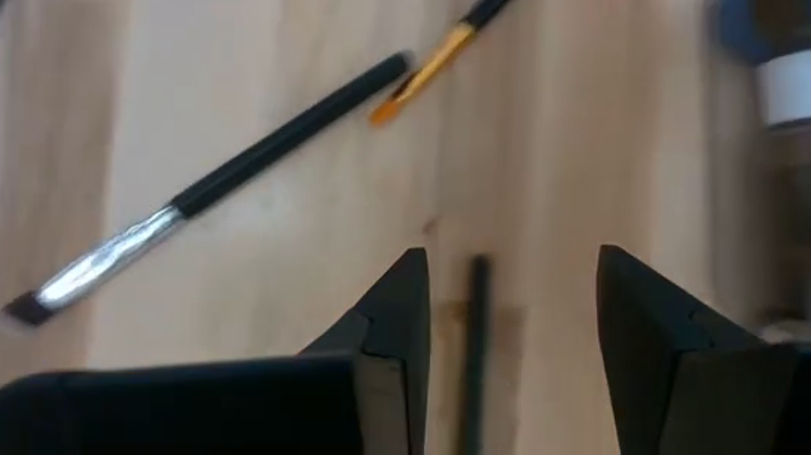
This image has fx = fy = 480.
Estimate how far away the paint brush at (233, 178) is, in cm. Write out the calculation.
Actual span: about 13.5 cm
Edges: (15, 320), (408, 65)
Span in pixels = sqrt((408 - 15)^2 + (320 - 65)^2) = 468 px
Depth = focal length * actual span / span in pixels = 480 * 13.5 / 468 = 13.8 cm
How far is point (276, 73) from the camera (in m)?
0.15
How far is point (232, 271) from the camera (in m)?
0.15
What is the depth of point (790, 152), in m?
0.17
